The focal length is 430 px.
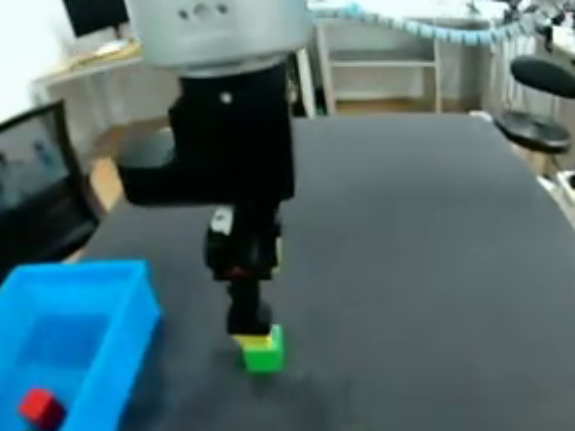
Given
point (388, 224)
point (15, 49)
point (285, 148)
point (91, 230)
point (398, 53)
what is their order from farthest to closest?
point (398, 53) → point (15, 49) → point (91, 230) → point (388, 224) → point (285, 148)

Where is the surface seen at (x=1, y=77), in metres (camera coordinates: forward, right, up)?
(1.990, -1.591, 0.891)

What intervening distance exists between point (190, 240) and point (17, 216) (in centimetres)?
83.7

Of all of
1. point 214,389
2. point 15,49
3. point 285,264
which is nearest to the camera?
point 214,389

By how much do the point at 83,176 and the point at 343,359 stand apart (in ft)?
3.629

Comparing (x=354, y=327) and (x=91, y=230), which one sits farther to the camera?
(x=91, y=230)

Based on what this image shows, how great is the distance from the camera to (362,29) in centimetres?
274.4

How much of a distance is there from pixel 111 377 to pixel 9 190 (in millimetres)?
970

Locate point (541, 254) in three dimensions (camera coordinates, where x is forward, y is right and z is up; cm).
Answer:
(45.8, 31.7, -3.3)

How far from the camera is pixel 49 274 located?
0.399m

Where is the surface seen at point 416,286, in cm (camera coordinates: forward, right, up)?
(43.3, 13.9, -7.0)

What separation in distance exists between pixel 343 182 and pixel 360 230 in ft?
0.400

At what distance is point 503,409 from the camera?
0.299 meters

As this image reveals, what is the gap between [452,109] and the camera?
2846 mm

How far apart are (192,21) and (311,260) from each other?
1.132 ft

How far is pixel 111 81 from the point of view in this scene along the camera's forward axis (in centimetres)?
303.6

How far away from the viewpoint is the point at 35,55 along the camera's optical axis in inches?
90.46

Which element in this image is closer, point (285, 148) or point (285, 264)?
point (285, 148)

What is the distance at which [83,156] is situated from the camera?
281.2 cm

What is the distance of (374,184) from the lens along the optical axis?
2.016 feet

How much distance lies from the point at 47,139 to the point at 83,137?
2044 mm

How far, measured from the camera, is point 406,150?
704mm

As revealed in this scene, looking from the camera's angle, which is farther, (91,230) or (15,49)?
(15,49)
